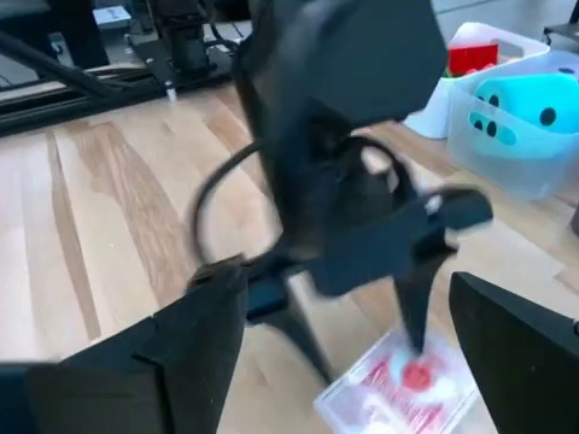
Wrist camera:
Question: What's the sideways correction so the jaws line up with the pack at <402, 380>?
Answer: 4.9 centimeters right to line up with the pack at <402, 380>.

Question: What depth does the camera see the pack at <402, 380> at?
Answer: Its depth is about 26.2 centimeters.

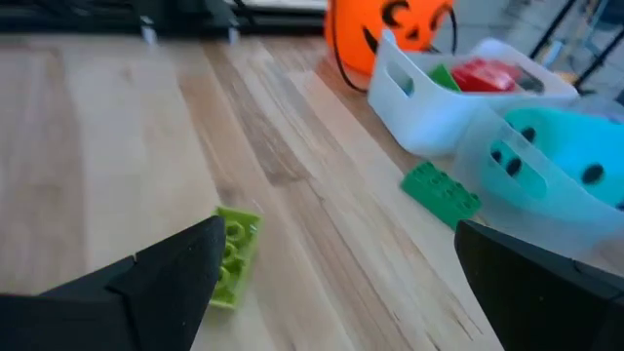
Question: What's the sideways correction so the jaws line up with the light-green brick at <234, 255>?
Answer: 5.7 centimeters left to line up with the light-green brick at <234, 255>.

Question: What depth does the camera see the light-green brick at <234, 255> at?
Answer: Its depth is about 19.0 centimeters.

